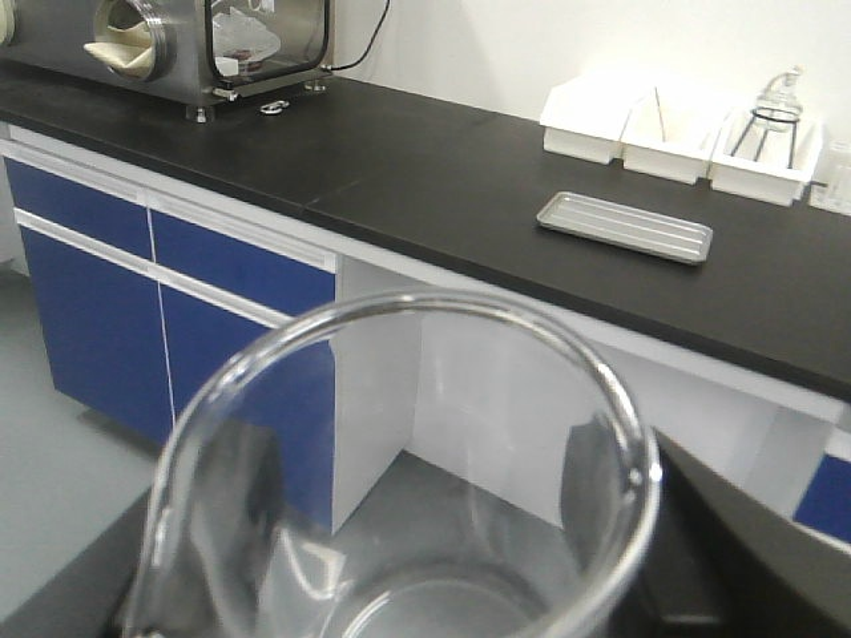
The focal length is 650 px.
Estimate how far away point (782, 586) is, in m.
0.069
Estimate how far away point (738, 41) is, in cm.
125.0
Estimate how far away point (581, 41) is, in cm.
138.2
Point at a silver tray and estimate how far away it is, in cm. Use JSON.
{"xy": [609, 222], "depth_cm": 98.0}
